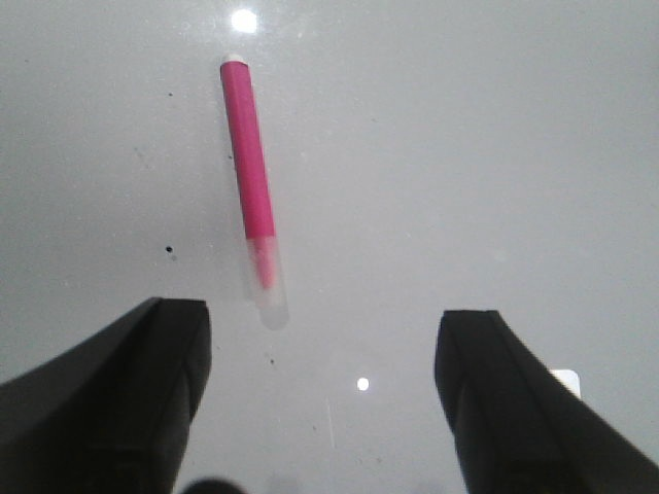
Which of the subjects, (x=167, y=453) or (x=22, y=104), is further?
(x=22, y=104)

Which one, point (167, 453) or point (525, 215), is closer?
point (167, 453)

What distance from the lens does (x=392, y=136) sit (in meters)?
0.283

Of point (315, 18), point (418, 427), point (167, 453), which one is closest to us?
point (167, 453)

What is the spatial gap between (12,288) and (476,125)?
0.263 m

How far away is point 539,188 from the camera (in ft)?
0.929

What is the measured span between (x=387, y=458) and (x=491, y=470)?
0.205m

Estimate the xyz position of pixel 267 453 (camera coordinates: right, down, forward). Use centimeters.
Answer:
(-3.2, 11.8, 26.1)

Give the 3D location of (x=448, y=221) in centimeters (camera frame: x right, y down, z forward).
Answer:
(6.5, -0.1, 27.9)

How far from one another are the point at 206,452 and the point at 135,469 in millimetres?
207

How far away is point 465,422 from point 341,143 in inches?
8.22

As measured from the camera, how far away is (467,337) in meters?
0.100

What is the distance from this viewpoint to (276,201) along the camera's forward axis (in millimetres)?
276

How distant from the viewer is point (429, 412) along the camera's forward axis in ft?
0.875

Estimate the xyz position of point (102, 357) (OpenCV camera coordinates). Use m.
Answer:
(-0.038, 0.022, 0.084)

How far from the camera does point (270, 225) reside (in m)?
0.269

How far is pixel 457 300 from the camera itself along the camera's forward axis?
10.78 inches

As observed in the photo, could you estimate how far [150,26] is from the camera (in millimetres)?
285

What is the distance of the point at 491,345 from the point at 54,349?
24.1 cm

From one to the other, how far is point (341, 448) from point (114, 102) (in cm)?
22.1

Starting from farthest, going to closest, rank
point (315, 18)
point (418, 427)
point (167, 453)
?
point (315, 18) > point (418, 427) > point (167, 453)

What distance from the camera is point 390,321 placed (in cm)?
27.1

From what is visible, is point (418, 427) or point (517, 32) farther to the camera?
point (517, 32)
